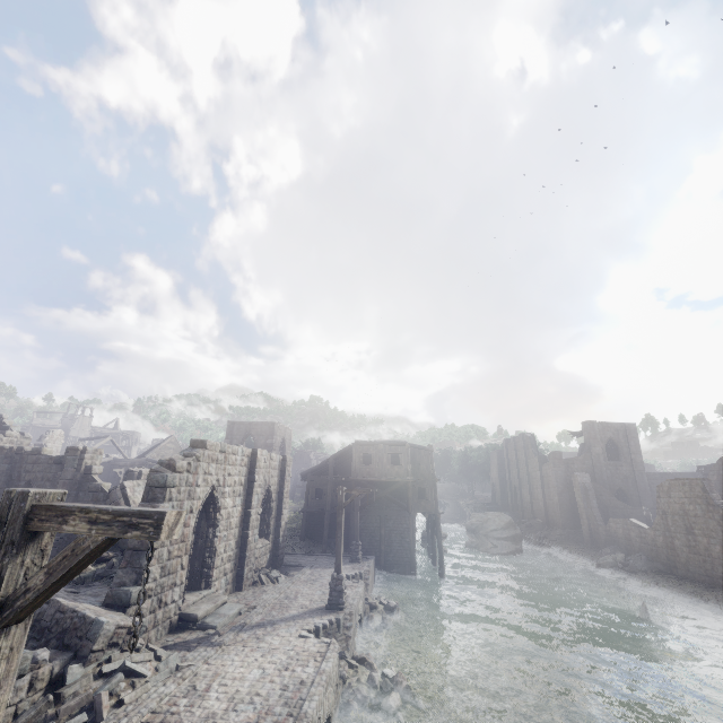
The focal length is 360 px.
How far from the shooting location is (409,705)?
1173 cm

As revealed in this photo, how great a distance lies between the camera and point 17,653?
2652mm

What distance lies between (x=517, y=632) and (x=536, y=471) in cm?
3691

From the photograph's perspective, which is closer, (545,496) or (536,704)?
(536,704)

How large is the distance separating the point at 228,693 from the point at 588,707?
12.2 m

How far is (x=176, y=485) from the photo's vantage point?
12.9 m

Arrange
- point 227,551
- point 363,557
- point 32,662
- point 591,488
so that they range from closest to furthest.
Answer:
point 32,662 < point 227,551 < point 363,557 < point 591,488

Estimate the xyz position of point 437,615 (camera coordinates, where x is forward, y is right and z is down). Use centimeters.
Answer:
(2044, 431, 1434)

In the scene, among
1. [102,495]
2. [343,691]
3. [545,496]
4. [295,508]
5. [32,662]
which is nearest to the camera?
[32,662]

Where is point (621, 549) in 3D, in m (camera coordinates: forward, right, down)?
(33.12, 23.86, 17.24)

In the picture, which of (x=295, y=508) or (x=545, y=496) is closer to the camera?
(x=545, y=496)

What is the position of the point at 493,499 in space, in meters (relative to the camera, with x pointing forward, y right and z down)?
(71.94, 26.19, 27.54)

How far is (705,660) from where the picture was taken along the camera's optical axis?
16.3 metres

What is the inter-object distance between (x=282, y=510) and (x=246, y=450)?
657cm

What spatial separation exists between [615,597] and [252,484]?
26.1 meters

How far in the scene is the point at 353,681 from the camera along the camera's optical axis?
39.7ft

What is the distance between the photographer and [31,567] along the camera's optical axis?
2760mm

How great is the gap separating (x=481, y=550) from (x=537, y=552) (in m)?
5.71

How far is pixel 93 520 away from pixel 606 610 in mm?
30218

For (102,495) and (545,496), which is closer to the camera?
(102,495)

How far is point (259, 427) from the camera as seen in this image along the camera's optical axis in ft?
138

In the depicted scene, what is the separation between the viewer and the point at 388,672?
1278cm

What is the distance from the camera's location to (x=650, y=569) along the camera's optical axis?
29.0 m
